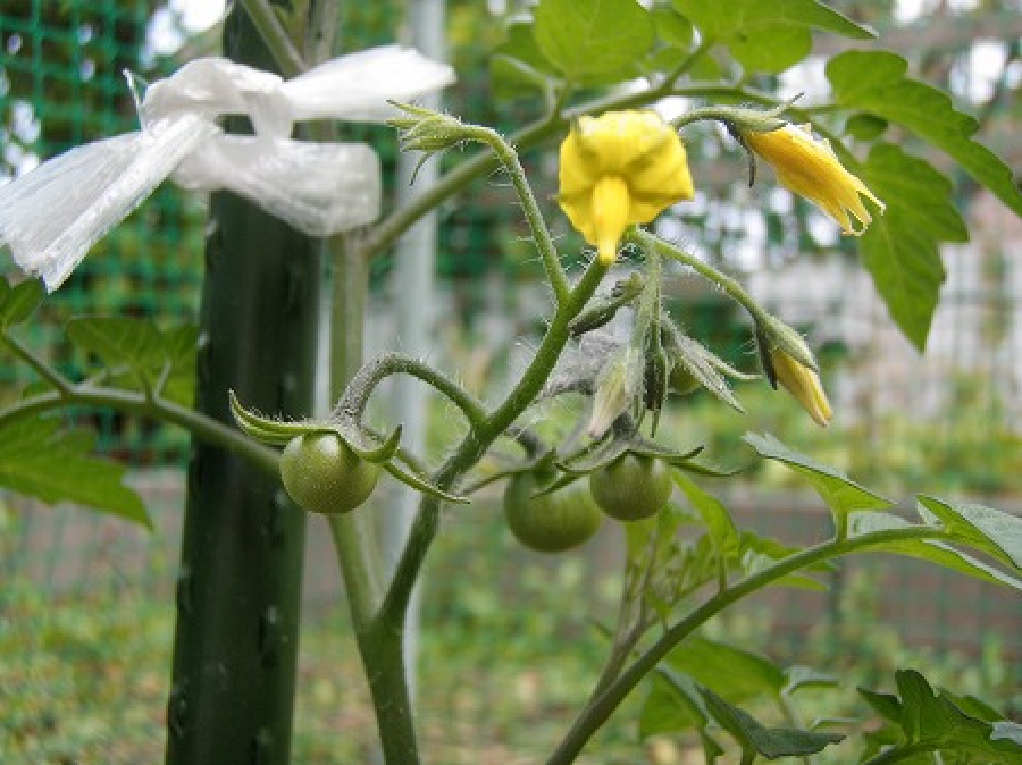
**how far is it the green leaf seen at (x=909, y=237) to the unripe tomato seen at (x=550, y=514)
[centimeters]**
9.7 centimeters

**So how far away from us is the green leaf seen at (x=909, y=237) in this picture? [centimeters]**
37.1 centimeters

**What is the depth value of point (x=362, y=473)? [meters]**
0.275 meters

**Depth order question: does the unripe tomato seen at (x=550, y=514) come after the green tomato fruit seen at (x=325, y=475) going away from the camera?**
Yep

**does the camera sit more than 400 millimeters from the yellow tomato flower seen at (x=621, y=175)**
Nope

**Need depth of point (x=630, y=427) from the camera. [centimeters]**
29.0 centimeters

